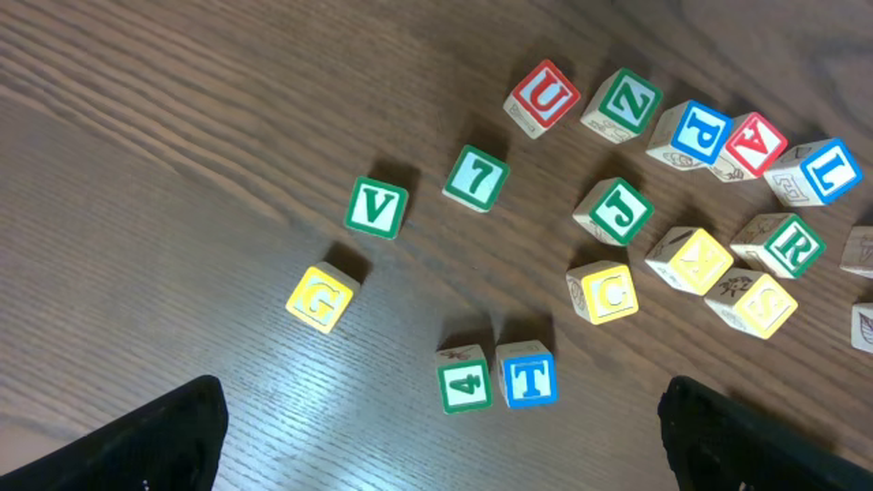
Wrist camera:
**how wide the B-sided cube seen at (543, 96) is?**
3.6 centimetres

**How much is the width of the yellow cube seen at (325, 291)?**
3.0 centimetres

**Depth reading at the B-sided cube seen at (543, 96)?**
25.5 centimetres

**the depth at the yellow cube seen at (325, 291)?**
25.6 centimetres

